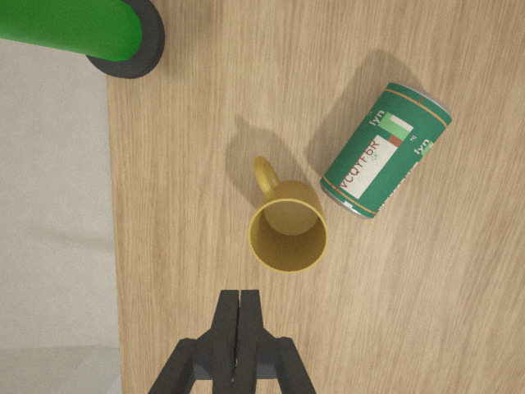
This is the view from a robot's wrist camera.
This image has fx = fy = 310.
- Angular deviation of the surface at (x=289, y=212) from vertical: 90°
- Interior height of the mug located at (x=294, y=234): 8 cm
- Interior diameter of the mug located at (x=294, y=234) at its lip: 7 cm
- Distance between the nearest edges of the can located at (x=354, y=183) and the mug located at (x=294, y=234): 1 cm
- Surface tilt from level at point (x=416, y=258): 0°
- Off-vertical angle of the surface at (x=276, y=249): 2°
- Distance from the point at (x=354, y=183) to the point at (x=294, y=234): 11 cm
